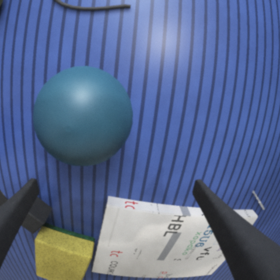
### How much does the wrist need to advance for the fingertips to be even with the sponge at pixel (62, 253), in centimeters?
About 2.2 centimeters

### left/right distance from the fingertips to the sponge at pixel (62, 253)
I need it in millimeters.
62 millimeters left

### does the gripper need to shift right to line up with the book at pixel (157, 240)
Yes

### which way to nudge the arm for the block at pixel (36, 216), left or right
Left

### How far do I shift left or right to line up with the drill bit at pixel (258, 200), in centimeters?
18.8 centimeters right

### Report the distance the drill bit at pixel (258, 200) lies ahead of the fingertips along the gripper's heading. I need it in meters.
About 0.044 meters

